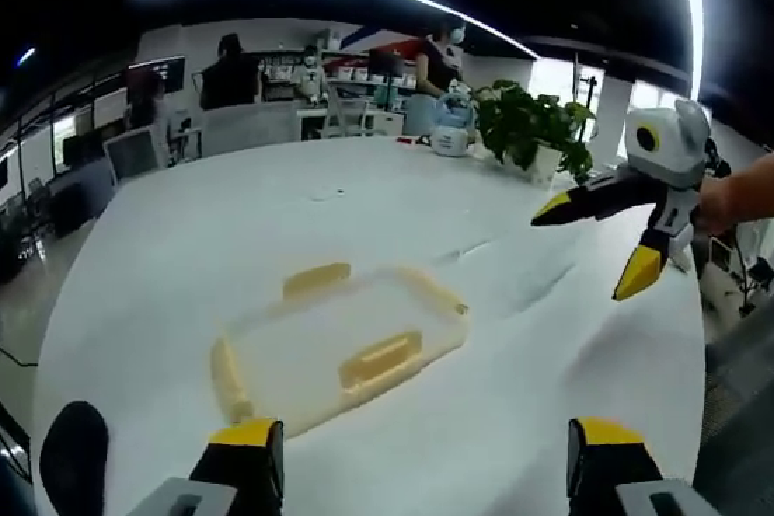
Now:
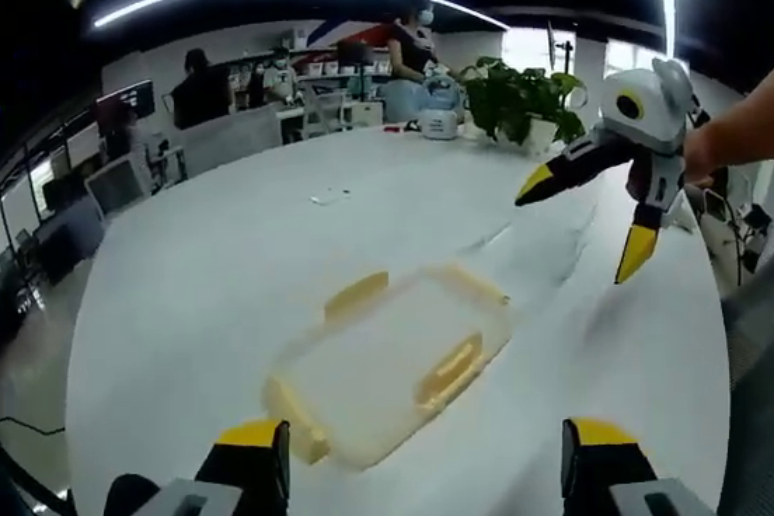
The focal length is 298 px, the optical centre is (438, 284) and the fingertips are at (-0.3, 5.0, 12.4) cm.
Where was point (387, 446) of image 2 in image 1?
[307, 422]
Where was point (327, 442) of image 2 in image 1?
[251, 405]
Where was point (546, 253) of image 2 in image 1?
[520, 273]
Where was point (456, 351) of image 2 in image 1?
[387, 342]
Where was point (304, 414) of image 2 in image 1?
[239, 377]
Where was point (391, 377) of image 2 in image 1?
[329, 361]
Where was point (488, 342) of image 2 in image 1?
[432, 344]
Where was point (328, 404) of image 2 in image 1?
[264, 373]
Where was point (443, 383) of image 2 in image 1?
[370, 372]
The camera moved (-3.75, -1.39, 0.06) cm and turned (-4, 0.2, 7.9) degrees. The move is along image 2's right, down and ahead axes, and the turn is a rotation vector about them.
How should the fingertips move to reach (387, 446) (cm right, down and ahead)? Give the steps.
In image 1: (307, 422)
Lens distortion: too large to triangulate
Depth ≈ 15.7 cm
Right of the camera ≈ -3.0 cm
Down from the camera ≈ 9.6 cm
From the fingertips = (right, down, depth) − fingertips = (-3.0, 9.6, 15.7) − (-0.3, 5.0, 12.4) = (-2.7, 4.6, 3.3) cm
Between the fingers? no
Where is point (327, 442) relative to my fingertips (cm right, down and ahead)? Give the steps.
In image 1: (251, 405)
Lens distortion: too large to triangulate
Depth ≈ 14.3 cm
Right of the camera ≈ -6.3 cm
Down from the camera ≈ 8.9 cm
From the fingertips = (right, down, depth) − fingertips = (-6.3, 8.9, 14.3) − (-0.3, 5.0, 12.4) = (-6.0, 3.9, 1.9) cm
Between the fingers? no
